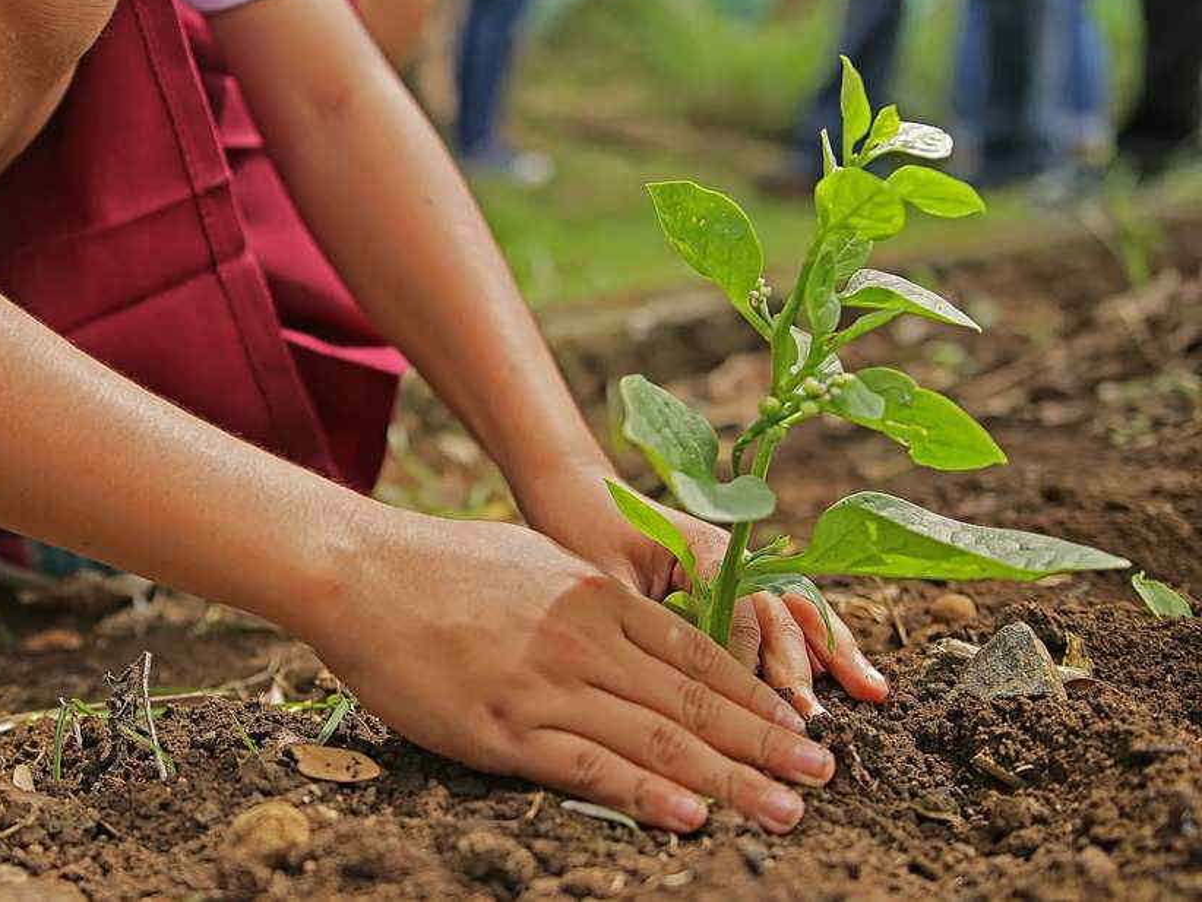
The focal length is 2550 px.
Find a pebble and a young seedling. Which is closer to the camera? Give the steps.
Pebble: at (1012, 667), depth ~ 81.9 cm
Young seedling: at (825, 389), depth ~ 74.3 cm
Comparison: 74.3 < 81.9
Answer: young seedling
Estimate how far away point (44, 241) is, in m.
1.01
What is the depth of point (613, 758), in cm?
75.1
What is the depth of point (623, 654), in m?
0.76
